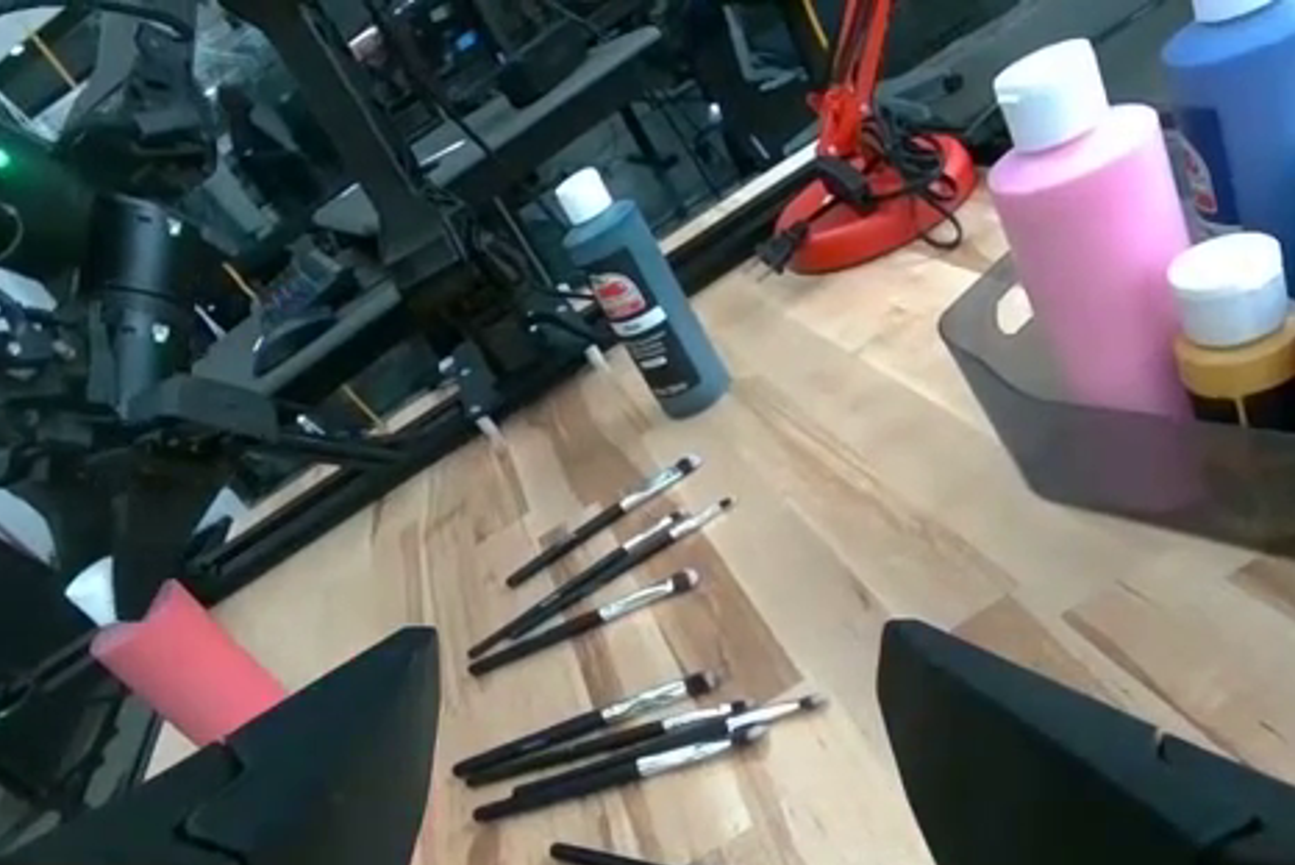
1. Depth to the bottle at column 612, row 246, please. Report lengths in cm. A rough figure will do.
about 54 cm
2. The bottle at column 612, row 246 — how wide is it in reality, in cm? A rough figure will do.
about 5 cm
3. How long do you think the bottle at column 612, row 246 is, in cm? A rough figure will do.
about 17 cm
